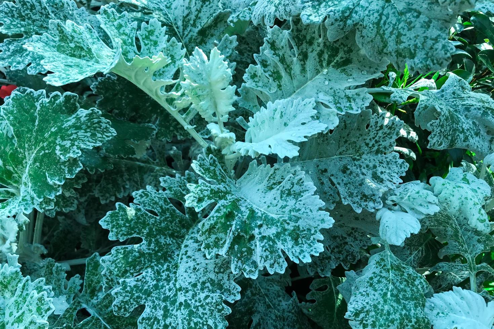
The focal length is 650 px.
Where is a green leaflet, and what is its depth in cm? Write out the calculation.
Location: (258, 216)
Endpoints: (187, 195), (321, 236)
Span in pixels = √((321 − 187)² + (236 − 195)²) = 140 px
Real span ≈ 8.4 cm
Depth = focal length × real span / span in pixels = 650 × 8.4 / 140 = 39.0 cm
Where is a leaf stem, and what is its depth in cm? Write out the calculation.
Location: (153, 92)
Endpoints: (119, 59), (206, 144)
Span in pixels = √((206 − 119)² + (144 − 59)²) = 122 px
Real span ≈ 8.0 cm
Depth = focal length × real span / span in pixels = 650 × 8.0 / 122 = 42.6 cm
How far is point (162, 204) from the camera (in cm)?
43.3
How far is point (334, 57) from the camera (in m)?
0.427
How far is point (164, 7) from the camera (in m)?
0.493
